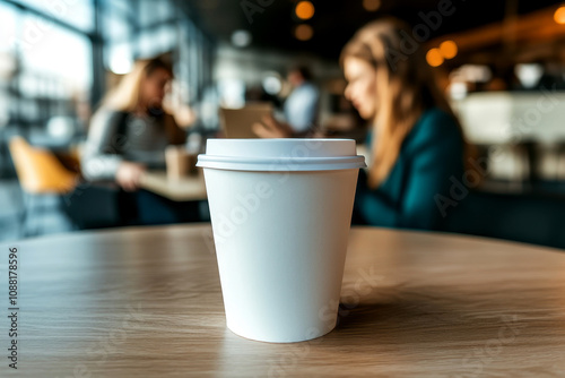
A grasp on the white paper coffee cup at (280, 232) requires a jaw opening of about 7.5 cm.
The estimated length of the white paper coffee cup at (280, 232) is 11.3 cm.
The range from the camera to the white plastic lid at (280, 154) is 39.1 cm.
Lengthwise, the white plastic lid at (280, 154) comes in at around 9.1 cm.
